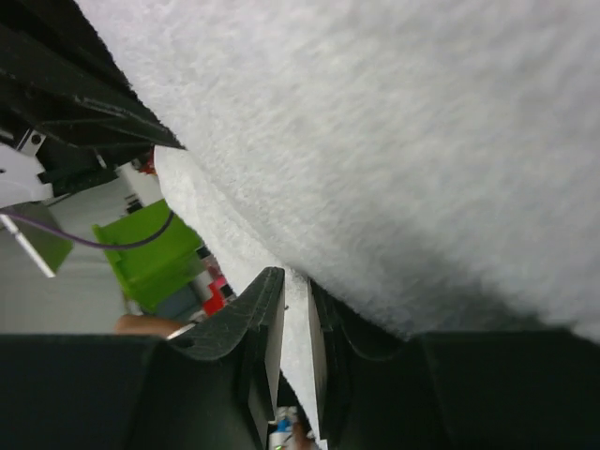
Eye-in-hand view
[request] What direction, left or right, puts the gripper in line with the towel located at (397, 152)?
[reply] Right.
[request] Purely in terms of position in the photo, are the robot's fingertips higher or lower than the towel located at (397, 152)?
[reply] Lower.
